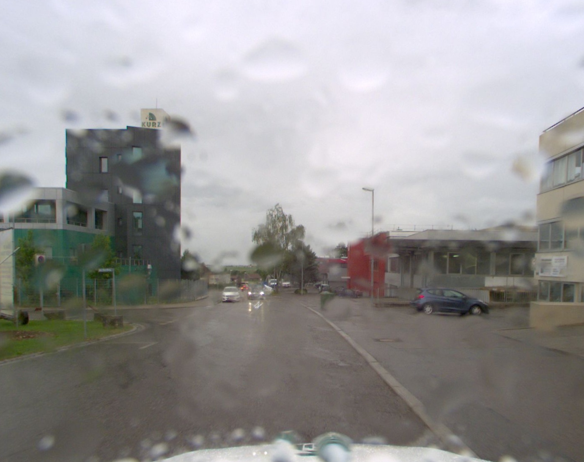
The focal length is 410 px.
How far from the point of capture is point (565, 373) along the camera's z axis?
20.6 ft

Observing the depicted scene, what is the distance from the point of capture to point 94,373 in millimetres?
7607

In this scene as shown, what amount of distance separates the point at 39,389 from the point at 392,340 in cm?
796

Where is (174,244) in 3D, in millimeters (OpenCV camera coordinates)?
(-15162, 1943, 54180)

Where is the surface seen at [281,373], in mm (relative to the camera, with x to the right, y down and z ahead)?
(-186, 2496, 7001)

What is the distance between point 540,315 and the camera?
12.9 meters

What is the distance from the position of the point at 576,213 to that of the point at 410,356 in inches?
638

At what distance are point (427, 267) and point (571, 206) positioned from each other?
53.4ft

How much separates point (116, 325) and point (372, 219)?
18.3 m

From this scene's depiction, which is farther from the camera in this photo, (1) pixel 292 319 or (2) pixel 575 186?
(2) pixel 575 186

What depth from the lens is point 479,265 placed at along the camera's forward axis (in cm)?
3472

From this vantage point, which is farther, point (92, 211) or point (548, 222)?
point (92, 211)

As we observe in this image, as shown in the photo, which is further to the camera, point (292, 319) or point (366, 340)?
point (292, 319)

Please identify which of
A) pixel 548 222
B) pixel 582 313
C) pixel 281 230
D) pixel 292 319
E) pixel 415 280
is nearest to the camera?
pixel 582 313

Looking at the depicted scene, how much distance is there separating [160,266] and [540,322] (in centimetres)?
4779

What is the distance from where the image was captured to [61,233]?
4305 cm

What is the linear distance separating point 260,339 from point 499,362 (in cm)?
683

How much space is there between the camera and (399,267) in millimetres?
47289

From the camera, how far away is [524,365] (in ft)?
23.0

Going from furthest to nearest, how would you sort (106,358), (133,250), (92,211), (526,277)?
1. (133,250)
2. (92,211)
3. (526,277)
4. (106,358)

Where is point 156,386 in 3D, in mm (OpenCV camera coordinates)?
(-2144, 2434, 6302)

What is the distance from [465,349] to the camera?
896cm

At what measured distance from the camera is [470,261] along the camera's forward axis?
34883 mm
